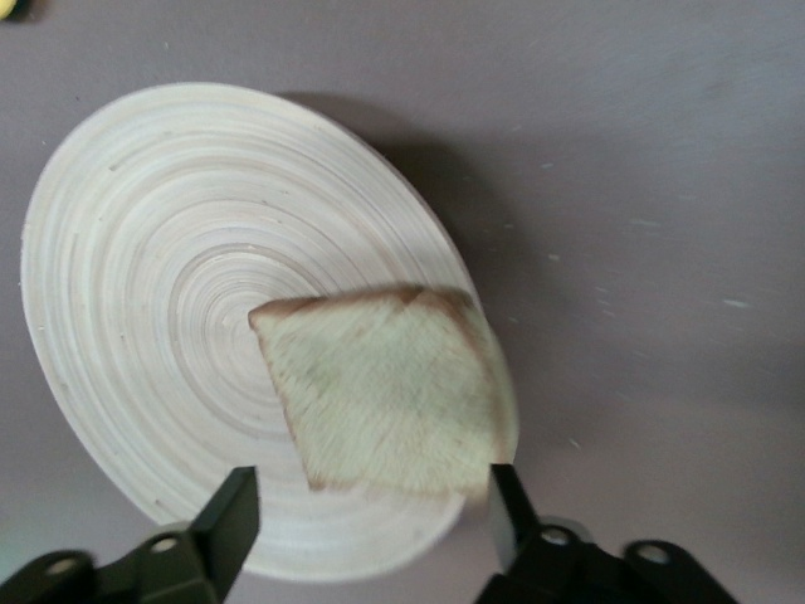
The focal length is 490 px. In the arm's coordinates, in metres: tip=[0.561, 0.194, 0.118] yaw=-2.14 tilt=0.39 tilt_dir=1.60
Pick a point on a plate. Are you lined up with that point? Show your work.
Plate: at (199, 201)
Where the gripper would land: (429, 385)
Offset right in the picture ≈ -0.139 m
Offset up in the picture ≈ 0.077 m
Picture right, in the arm's axes = (cos(yaw), sin(yaw)) = (cos(-2.14), sin(-2.14)) = (-0.539, -0.842)
Picture up, in the arm's axes = (-sin(yaw), cos(yaw)) = (0.842, -0.539)
Move = offset right × picture right + offset up × picture up = -0.139 × (-0.539, -0.842) + 0.077 × (0.842, -0.539) = (0.140, 0.076) m
Goal = tip + move = (0.561, 0.194) + (0.140, 0.076) = (0.701, 0.270) m
Length of the move = √(0.140² + 0.076²) = 0.159 m
Lined up (within 0.02 m)? 0.159 ≥ 0.02, so no
